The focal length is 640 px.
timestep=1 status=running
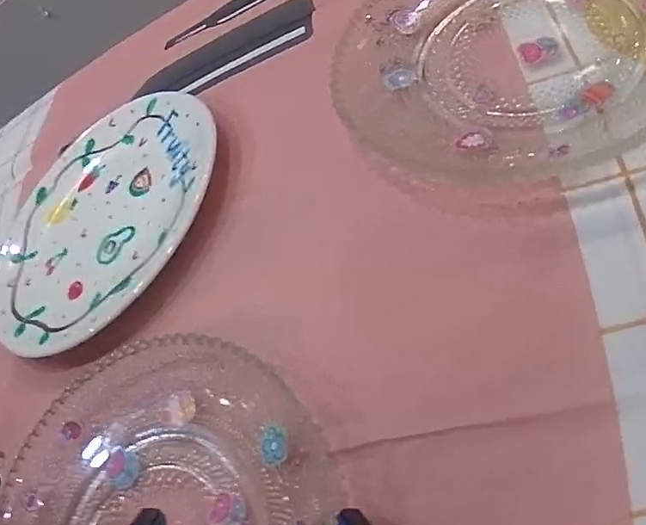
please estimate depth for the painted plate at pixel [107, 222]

0.286 m

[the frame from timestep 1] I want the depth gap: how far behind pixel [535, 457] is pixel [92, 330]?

0.092 m

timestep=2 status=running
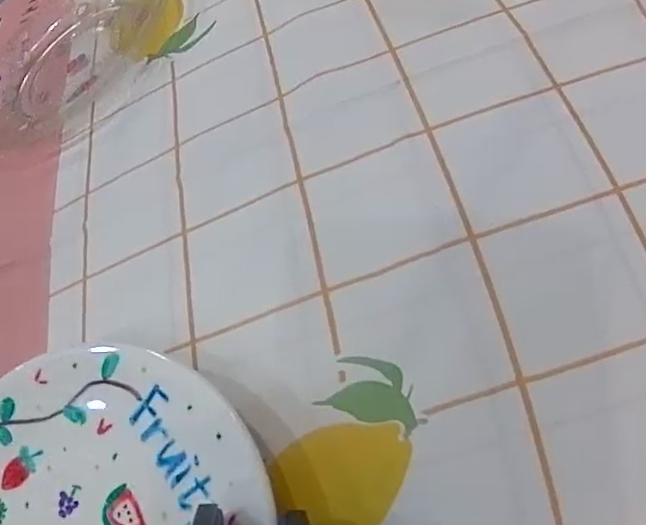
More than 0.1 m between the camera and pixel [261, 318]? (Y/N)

Y

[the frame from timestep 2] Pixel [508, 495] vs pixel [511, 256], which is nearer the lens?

pixel [508, 495]

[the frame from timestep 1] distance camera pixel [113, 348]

0.243 m

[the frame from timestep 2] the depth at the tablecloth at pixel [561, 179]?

0.191 m

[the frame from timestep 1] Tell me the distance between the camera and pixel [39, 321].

0.270 m

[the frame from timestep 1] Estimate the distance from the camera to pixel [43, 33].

1.380 m

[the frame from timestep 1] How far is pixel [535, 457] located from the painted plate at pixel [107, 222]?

0.216 m

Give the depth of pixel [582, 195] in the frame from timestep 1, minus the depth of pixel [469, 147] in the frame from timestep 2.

-0.032 m

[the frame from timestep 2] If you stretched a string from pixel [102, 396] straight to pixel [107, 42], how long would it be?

0.236 m

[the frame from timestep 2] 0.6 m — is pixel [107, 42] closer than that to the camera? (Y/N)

Y

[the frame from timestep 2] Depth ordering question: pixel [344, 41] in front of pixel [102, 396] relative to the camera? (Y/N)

N

